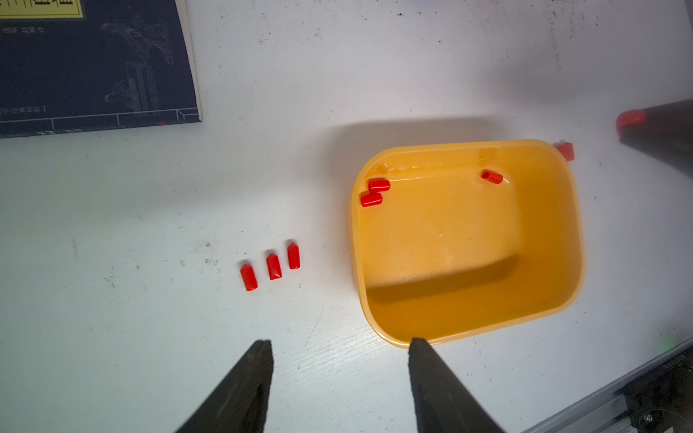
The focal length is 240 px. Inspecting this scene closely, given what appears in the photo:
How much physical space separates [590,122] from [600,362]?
0.31m

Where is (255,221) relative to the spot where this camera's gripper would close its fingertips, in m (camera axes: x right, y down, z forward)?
(-0.089, -0.043, 0.152)

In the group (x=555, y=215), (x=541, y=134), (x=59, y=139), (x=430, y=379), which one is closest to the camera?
(x=430, y=379)

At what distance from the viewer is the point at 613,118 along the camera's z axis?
361 mm

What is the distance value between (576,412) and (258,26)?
1.928 ft

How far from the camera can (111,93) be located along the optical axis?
0.22 meters

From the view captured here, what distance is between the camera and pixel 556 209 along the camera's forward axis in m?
0.27

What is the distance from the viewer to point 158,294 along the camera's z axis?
0.23 metres

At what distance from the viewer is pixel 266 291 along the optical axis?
245mm

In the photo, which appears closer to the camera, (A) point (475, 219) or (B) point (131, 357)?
(B) point (131, 357)

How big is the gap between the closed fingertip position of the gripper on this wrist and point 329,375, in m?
0.19

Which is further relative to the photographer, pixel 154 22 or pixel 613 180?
pixel 613 180

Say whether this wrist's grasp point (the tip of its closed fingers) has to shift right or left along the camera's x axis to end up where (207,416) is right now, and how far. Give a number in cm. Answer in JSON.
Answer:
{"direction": "left", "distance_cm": 3.4}

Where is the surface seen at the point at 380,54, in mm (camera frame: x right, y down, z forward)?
(45, -176, 287)

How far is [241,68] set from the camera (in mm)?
252

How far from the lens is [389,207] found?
275 millimetres

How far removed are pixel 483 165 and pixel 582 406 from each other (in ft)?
1.07

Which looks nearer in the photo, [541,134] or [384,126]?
[384,126]

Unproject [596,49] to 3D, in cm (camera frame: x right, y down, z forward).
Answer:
(38.1, -23.1, 36.3)

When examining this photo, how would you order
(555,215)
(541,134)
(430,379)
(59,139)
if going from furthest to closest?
1. (541,134)
2. (555,215)
3. (59,139)
4. (430,379)

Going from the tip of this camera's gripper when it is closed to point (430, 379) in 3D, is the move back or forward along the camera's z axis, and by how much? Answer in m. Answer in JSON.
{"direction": "back", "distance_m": 0.022}

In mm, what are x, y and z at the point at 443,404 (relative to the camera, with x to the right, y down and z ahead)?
(27, 48, 65)

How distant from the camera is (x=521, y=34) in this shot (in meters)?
0.33

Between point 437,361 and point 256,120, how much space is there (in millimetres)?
252

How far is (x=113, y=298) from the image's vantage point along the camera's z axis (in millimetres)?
218

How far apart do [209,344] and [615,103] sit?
2.026ft

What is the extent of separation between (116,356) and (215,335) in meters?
0.08
